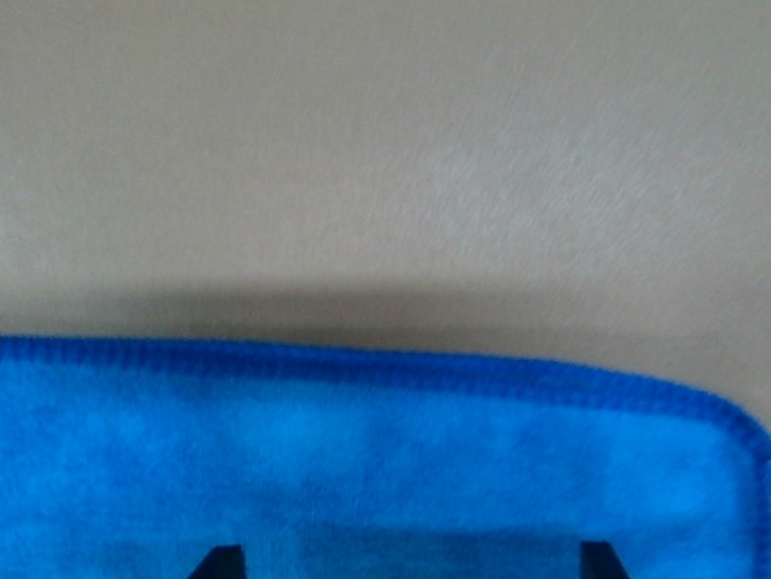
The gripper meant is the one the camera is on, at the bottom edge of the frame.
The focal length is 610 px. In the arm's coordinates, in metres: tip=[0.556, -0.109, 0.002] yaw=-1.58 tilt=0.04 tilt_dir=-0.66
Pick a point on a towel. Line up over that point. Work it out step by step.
Towel: at (339, 461)
Where the gripper would land: (413, 554)
Gap right in the image ≈ -0.019 m
Gap up in the image ≈ 0.027 m
Image right, in the arm's axes = (cos(yaw), sin(yaw)) = (cos(-1.58), sin(-1.58)) = (-0.009, -1.000)
Image up, in the arm's axes = (-sin(yaw), cos(yaw)) = (1.000, -0.009)
Move = gap right * image right + gap up * image up = -0.019 * (-0.009, -1.000) + 0.027 * (1.000, -0.009) = (0.027, 0.019) m
New position = tip + move = (0.556, -0.109) + (0.027, 0.019) = (0.583, -0.090) m
Length of the move = sqrt(0.027^2 + 0.019^2) = 0.033 m
Already lined up (within 0.02 m)? 0.033 >= 0.02, so no
